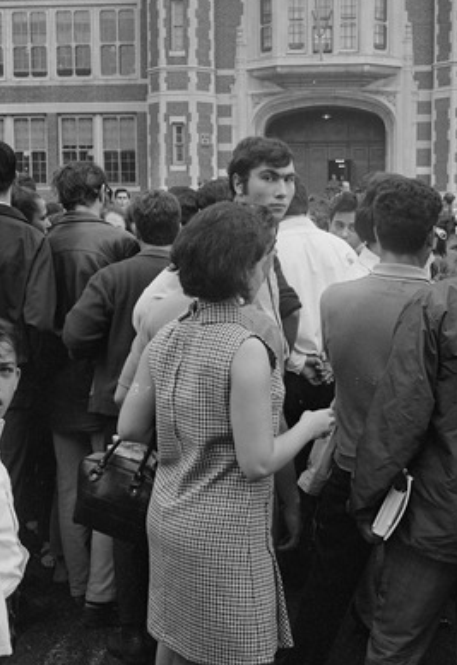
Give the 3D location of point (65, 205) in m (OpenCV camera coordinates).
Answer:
(-0.70, -0.54, 4.15)

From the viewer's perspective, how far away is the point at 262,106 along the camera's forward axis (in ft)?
35.4

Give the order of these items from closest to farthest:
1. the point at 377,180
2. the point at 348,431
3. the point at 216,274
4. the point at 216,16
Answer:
the point at 216,274 → the point at 348,431 → the point at 377,180 → the point at 216,16

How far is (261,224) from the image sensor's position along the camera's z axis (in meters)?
2.57

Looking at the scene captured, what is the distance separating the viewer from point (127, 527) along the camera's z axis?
9.21 ft

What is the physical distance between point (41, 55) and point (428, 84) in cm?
1728

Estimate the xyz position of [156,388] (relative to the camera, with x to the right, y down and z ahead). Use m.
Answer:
(-0.20, 0.16, 2.60)

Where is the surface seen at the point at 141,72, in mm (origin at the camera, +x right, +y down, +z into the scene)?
(-747, -2256, 8350)

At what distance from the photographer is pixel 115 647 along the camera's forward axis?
11.3 ft

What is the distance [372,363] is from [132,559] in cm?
116

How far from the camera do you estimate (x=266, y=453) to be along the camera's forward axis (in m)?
2.41

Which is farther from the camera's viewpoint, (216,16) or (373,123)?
(216,16)

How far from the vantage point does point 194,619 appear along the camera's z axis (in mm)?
2545

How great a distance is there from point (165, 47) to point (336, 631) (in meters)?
10.5

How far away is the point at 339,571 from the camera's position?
132 inches

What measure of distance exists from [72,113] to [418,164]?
54.4ft

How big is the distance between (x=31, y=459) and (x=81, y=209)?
116cm

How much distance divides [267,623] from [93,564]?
1187 mm

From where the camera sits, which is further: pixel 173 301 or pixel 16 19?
pixel 173 301

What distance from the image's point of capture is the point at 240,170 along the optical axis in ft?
12.6

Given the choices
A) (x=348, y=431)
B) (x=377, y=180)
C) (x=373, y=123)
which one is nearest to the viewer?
(x=348, y=431)

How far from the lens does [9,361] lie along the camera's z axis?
2.32 metres

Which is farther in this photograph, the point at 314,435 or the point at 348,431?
the point at 348,431
